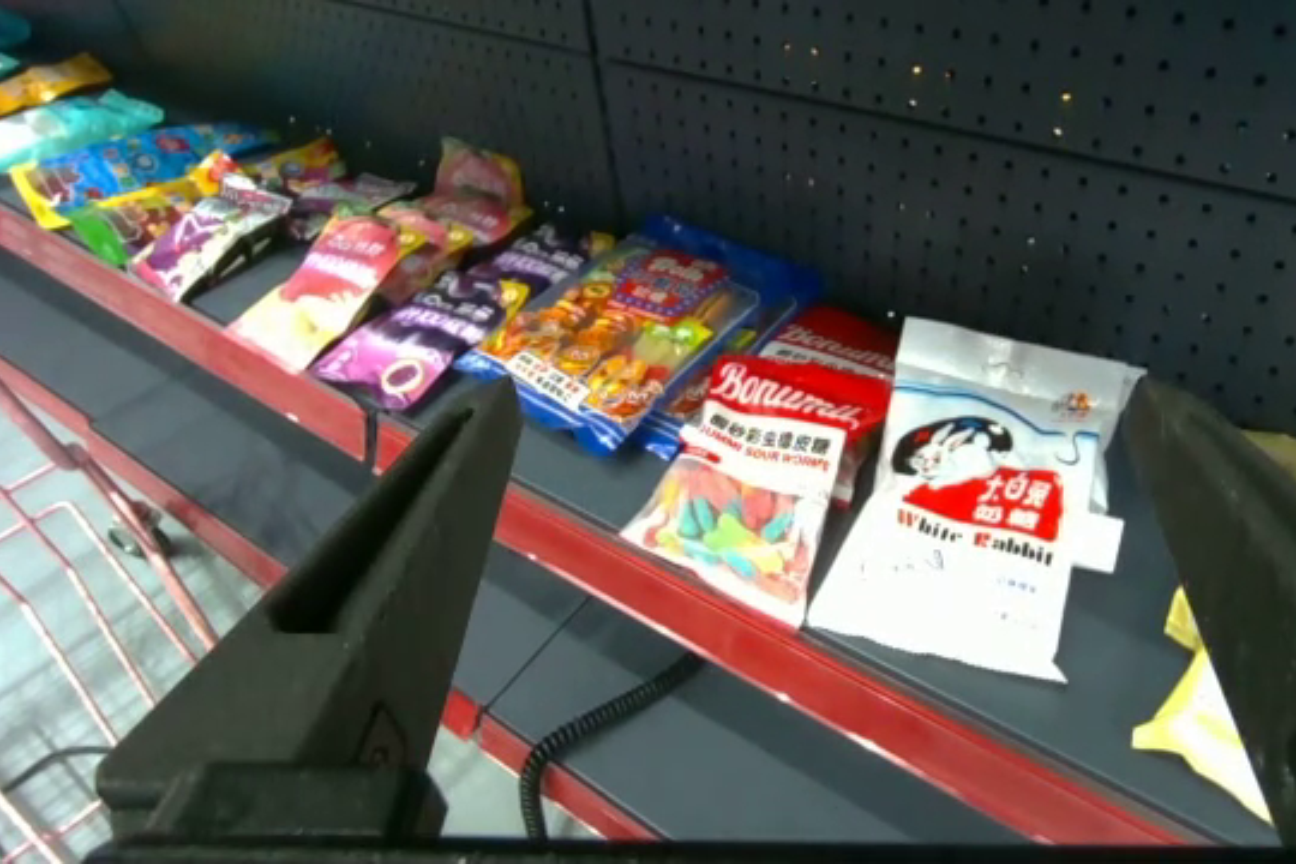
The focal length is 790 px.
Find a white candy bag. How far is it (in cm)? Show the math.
Location: (944, 586)
Opposite edges: (876, 472), (1092, 526)
Span in the image = √((1092 - 876)² + (526 - 472)²) = 223 px
Actual span ≈ 12.3 cm
Distance = focal length · actual span / span in the image = 790 · 12.3 / 223 = 43.6 cm
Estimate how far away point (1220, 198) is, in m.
0.468
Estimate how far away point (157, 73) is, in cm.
106.8
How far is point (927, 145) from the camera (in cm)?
54.1
